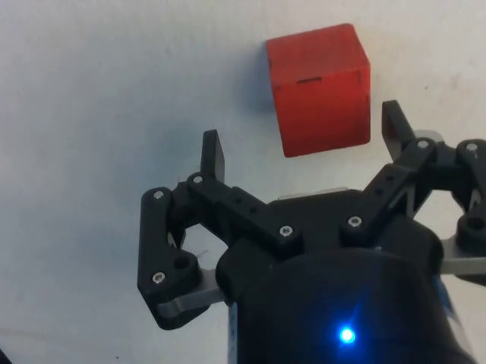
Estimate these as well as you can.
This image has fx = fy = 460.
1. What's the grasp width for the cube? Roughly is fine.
0.05 m
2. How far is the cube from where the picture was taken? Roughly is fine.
0.23 m
